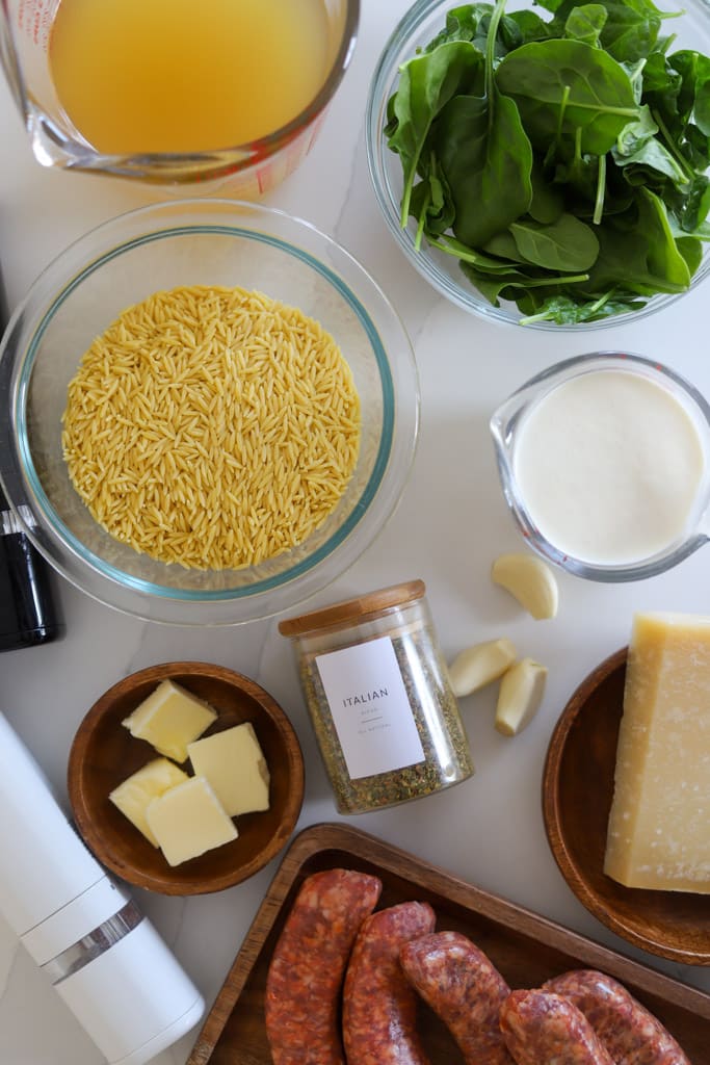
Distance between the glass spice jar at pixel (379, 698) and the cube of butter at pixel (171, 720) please 8.8 cm
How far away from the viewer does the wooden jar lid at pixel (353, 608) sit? 54.3 cm
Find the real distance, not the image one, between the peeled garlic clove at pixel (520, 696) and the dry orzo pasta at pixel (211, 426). 16.4 cm
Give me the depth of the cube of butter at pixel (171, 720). 57.5 cm
